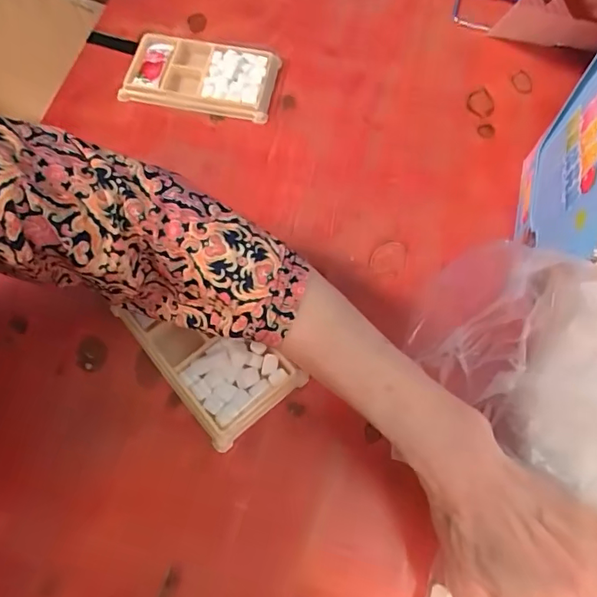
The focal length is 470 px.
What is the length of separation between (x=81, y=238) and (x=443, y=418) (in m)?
0.215

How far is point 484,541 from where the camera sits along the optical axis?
0.244m

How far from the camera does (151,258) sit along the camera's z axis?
0.886ft

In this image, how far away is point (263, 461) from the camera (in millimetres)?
320

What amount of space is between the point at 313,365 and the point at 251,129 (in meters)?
0.265

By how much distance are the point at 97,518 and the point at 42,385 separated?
0.106 metres

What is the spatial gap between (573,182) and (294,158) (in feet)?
0.736

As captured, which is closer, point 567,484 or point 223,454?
point 567,484

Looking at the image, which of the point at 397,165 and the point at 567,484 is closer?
the point at 567,484

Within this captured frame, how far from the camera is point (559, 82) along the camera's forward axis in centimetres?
47.3

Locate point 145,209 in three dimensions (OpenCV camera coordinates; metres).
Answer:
(-0.080, -0.047, 0.245)

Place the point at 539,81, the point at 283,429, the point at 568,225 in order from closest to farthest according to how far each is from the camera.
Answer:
the point at 568,225 < the point at 283,429 < the point at 539,81

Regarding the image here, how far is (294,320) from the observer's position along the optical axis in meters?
0.255

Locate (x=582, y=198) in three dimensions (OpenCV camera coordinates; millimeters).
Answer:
(171, -60, 286)

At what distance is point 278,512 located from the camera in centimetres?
30.8

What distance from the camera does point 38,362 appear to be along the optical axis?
34.5 cm

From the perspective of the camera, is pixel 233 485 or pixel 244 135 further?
pixel 244 135

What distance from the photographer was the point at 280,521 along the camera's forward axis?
0.305 metres

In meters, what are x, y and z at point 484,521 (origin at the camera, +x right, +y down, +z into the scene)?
(0.096, 0.115, 0.245)

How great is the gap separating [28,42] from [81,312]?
523mm

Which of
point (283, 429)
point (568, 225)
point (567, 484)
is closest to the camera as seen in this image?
point (567, 484)

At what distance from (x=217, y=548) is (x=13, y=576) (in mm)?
128

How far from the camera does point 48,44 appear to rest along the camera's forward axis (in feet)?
2.129
